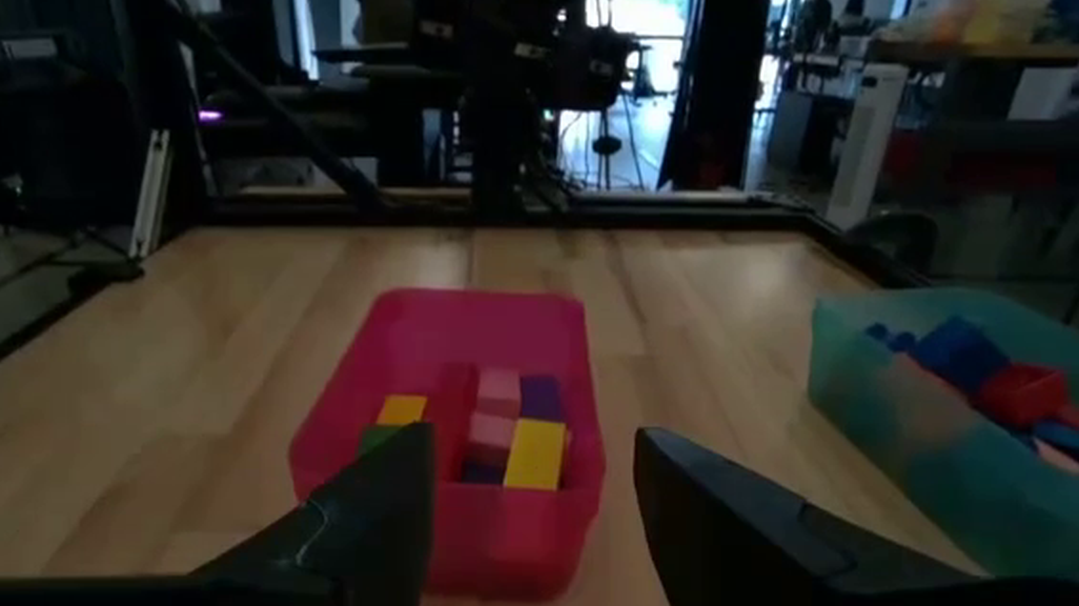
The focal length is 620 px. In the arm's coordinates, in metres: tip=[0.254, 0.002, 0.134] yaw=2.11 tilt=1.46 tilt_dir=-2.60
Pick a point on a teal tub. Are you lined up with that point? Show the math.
Teal tub: at (1003, 502)
Spot straight below the gripper: below the image
Offset right in the image ≈ 0.214 m
Offset up in the image ≈ 0.116 m
Image right, in the arm's axes = (cos(yaw), sin(yaw)) = (cos(2.11), sin(2.11)) = (-0.513, 0.858)
Image up, in the arm's axes = (-sin(yaw), cos(yaw)) = (-0.858, -0.513)
Move = offset right · image right + offset up · image up = 0.214 · (-0.513, 0.858) + 0.116 · (-0.858, -0.513) = (-0.209, 0.124) m
Target = tip + move = (0.254, 0.002) + (-0.209, 0.124) = (0.045, 0.126) m
Distance to move = √((-0.209)² + 0.124²) = 0.243 m
Lined up (within 0.02 m)? 0.243 ≥ 0.02, so no
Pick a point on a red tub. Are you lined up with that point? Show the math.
Red tub: at (435, 332)
Spot straight below the gripper: below the image
Offset right in the image ≈ -0.041 m
Offset up in the image ≈ 0.267 m
Image right, in the arm's axes = (cos(yaw), sin(yaw)) = (cos(2.11), sin(2.11)) = (-0.513, 0.858)
Image up, in the arm's axes = (-sin(yaw), cos(yaw)) = (-0.858, -0.513)
Move = offset right · image right + offset up · image up = -0.041 · (-0.513, 0.858) + 0.267 · (-0.858, -0.513) = (-0.208, -0.172) m
Target = tip + move = (0.254, 0.002) + (-0.208, -0.172) = (0.046, -0.170) m
Distance to move = √((-0.208)² + (-0.172)²) = 0.270 m
Lined up (within 0.02 m)? 0.270 ≥ 0.02, so no
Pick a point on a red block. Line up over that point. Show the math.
Red block: at (1024, 393)
Spot straight below the gripper: below the image
Offset right in the image ≈ 0.273 m
Offset up in the image ≈ 0.186 m
Image right, in the arm's axes = (cos(yaw), sin(yaw)) = (cos(2.11), sin(2.11)) = (-0.513, 0.858)
Image up, in the arm's axes = (-sin(yaw), cos(yaw)) = (-0.858, -0.513)
Move = offset right · image right + offset up · image up = 0.273 · (-0.513, 0.858) + 0.186 · (-0.858, -0.513) = (-0.300, 0.139) m
Target = tip + move = (0.254, 0.002) + (-0.300, 0.139) = (-0.046, 0.141) m
Distance to move = √((-0.300)² + 0.139²) = 0.331 m
Lined up before moving (within 0.02 m)? 0.331 ≥ 0.02, so no
